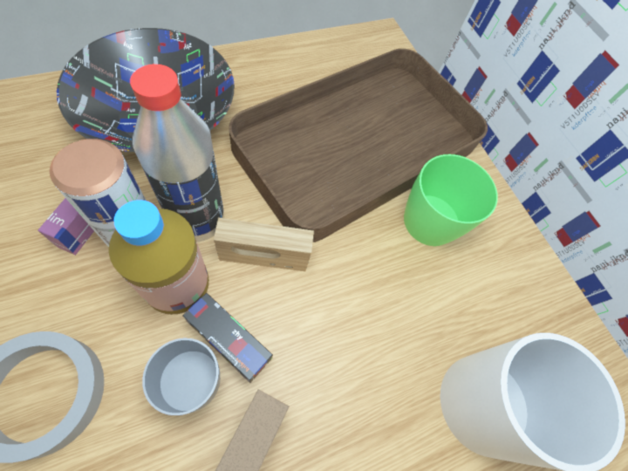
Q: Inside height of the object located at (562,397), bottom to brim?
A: 0.108 meters
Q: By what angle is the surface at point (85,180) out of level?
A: 0 degrees
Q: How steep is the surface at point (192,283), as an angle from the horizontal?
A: 90 degrees
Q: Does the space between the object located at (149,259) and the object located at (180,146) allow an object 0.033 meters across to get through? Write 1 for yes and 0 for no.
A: 0
